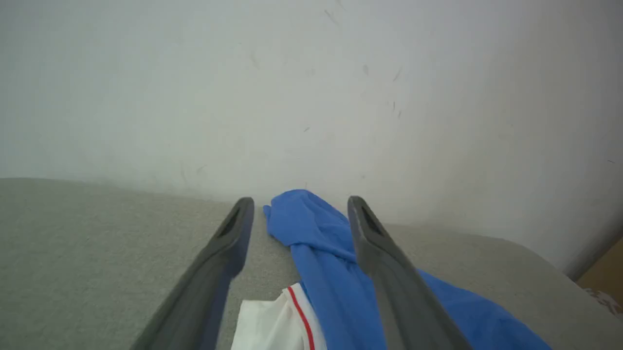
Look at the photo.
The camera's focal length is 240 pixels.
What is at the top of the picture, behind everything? It is a pale, scuffed wall.
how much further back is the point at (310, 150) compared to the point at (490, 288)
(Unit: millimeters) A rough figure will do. 159 millimetres
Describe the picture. Two dark gripper fingers reach over a grey surface where blue fabric and a piece of white fabric with a red stripe lie in front of a pale wall.
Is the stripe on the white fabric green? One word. Red
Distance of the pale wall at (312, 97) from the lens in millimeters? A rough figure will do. 458 millimetres
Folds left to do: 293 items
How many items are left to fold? 293 items
